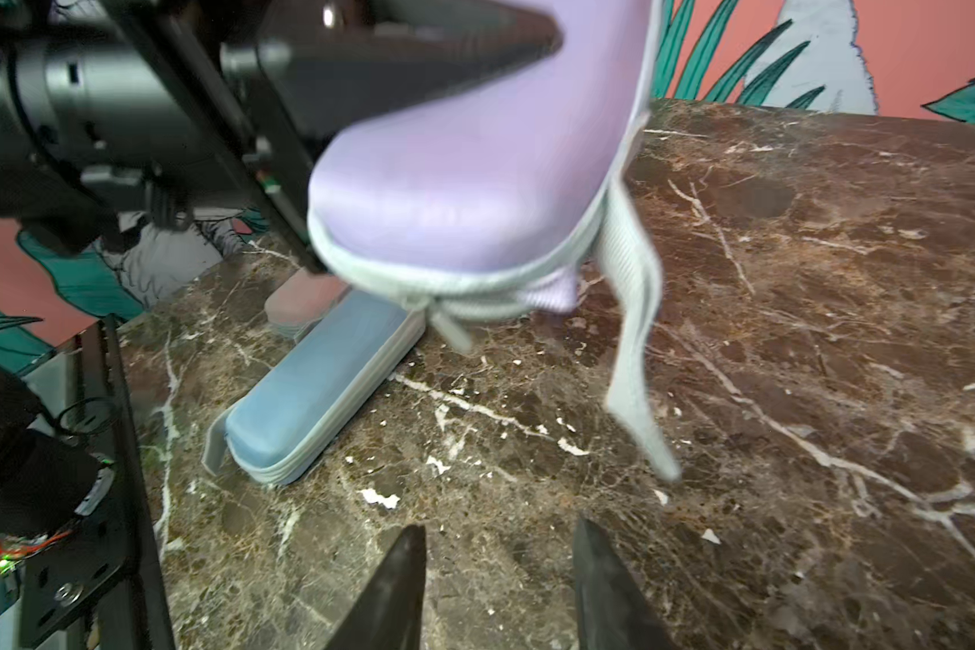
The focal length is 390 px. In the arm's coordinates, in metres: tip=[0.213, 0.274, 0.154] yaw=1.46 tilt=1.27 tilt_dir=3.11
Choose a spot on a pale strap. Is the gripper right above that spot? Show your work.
Pale strap: at (626, 257)
Where the gripper would land: (559, 645)
Error right in the image ≈ 0.040 m
Error up in the image ≈ 0.041 m
Image right, in the arm's axes = (cos(yaw), sin(yaw)) = (cos(1.46), sin(1.46)) = (0.111, 0.994)
Image up, in the arm's axes = (-sin(yaw), cos(yaw)) = (-0.994, 0.111)
Move = error right × image right + error up × image up = 0.040 × (0.111, 0.994) + 0.041 × (-0.994, 0.111) = (-0.036, 0.044) m
Target = tip + move = (0.213, 0.274) + (-0.036, 0.044) = (0.177, 0.318) m
Length of the move = √((-0.036)² + 0.044²) = 0.057 m
Lined up (within 0.02 m)? 0.057 ≥ 0.02, so no
